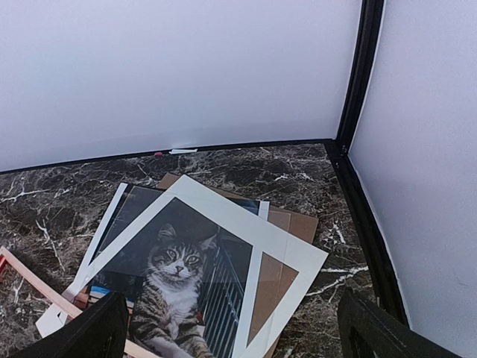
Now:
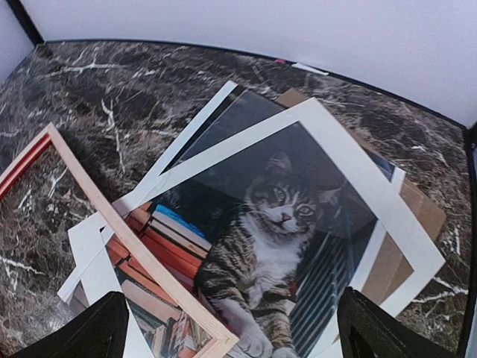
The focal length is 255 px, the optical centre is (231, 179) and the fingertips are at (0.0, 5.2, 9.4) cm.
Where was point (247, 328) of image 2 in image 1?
[176, 354]
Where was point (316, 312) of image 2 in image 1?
[223, 327]
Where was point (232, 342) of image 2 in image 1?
out of view
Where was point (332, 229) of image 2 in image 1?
[217, 265]
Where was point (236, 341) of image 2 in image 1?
out of view
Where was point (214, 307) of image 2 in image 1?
[148, 346]
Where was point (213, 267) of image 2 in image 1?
[139, 318]
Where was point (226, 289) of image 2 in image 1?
[152, 330]
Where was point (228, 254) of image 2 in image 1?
[146, 306]
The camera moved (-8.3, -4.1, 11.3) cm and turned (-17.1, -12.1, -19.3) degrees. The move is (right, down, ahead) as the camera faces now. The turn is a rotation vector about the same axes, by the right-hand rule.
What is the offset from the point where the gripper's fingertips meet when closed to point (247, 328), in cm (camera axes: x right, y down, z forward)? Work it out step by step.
Match in image 1: (176, 354)
Lens distortion: too large to triangulate
Depth ≈ 23.5 cm
Right of the camera ≈ 1.7 cm
Down from the camera ≈ 15.6 cm
Offset = (right, down, depth) - fingertips = (1.7, 15.6, 23.5) - (0.0, 5.2, 9.4) = (1.7, 10.4, 14.1) cm
Would the fingertips close on that exact spot? no
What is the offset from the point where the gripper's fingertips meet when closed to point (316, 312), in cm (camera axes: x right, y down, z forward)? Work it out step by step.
Match in image 1: (223, 327)
Lens distortion: too large to triangulate
Depth ≈ 23.7 cm
Right of the camera ≈ 9.0 cm
Down from the camera ≈ 14.2 cm
Offset = (right, down, depth) - fingertips = (9.0, 14.2, 23.7) - (0.0, 5.2, 9.4) = (9.0, 9.0, 14.3) cm
Would the fingertips close on that exact spot? no
